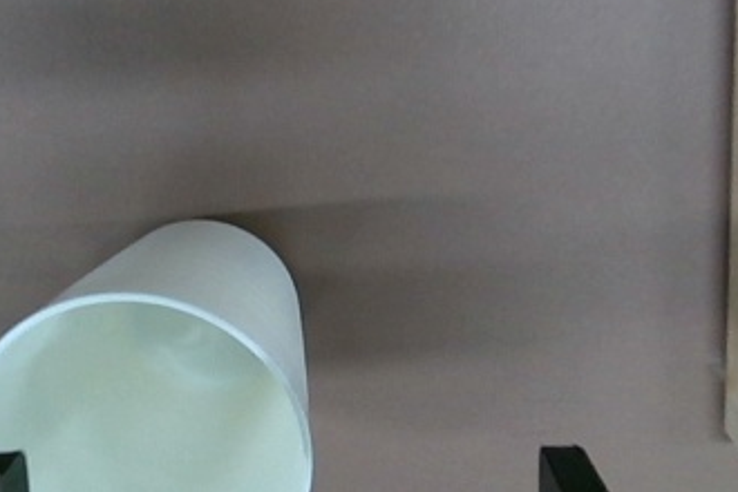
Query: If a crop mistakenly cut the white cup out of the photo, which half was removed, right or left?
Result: Left
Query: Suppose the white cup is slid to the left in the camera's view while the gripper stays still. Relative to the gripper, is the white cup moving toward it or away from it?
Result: Away from it
